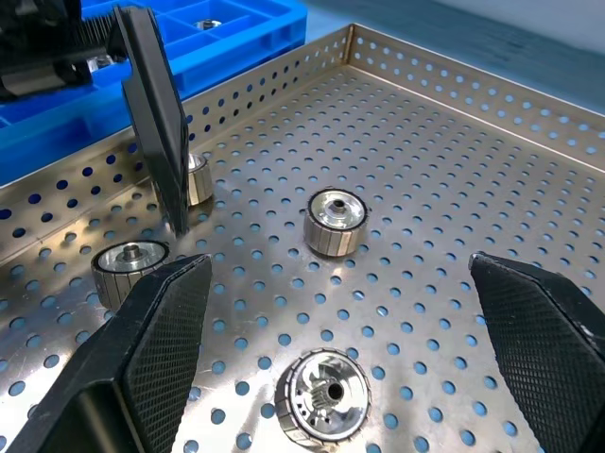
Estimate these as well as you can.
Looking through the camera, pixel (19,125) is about 19 cm away.
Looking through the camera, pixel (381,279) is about 22 cm away.
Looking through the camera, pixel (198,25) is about 35 cm away.
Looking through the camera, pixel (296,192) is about 26 cm away.
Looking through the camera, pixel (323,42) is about 34 cm away.
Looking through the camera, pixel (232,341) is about 19 cm away.
